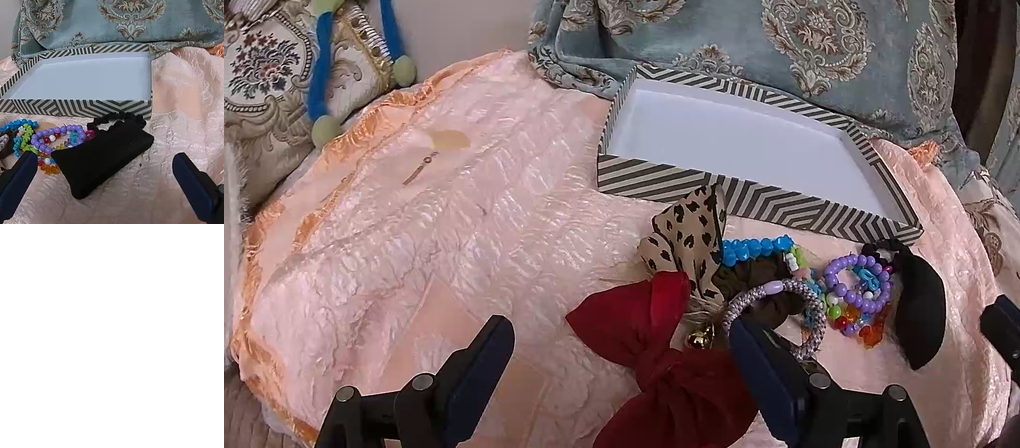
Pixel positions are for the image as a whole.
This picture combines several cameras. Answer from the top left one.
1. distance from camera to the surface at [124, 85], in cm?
It's about 31.5 cm away.
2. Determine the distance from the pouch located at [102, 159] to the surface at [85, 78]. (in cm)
23.5 cm
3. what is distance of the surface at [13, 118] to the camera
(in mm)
That's 284 mm.
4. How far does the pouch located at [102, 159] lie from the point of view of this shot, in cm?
Roughly 16.0 cm.
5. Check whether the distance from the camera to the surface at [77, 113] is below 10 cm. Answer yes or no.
No
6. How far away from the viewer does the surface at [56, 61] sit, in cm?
Close to 45.0 cm.
